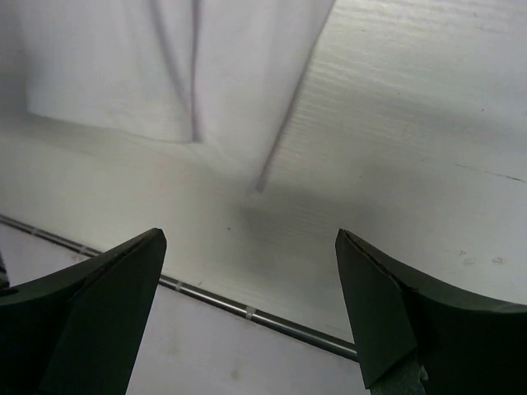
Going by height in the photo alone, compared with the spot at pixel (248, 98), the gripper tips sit lower.
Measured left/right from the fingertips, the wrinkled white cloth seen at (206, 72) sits 0.028 meters to the left.
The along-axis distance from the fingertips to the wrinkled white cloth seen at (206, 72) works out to 0.095 meters.
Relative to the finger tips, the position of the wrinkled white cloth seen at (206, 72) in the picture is higher.
